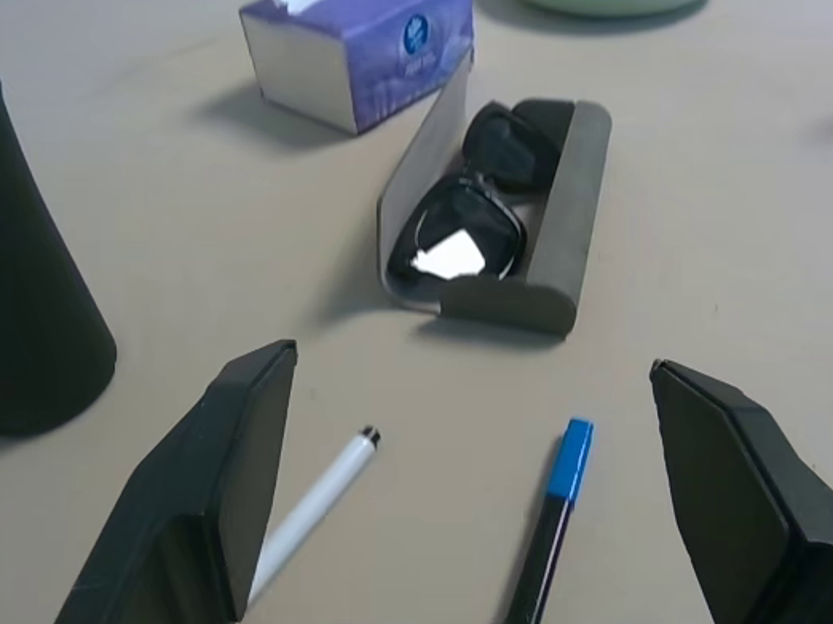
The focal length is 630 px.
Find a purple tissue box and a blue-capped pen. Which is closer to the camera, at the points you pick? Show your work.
Purple tissue box: at (348, 61), depth ≈ 36.1 cm
Blue-capped pen: at (568, 468), depth ≈ 22.0 cm
Depths: 22.0 < 36.1
Closer to the camera: blue-capped pen
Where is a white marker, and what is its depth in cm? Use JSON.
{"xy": [323, 495], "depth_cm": 22.0}
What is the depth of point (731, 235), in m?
0.311
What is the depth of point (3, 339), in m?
0.220
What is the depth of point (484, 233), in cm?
30.0
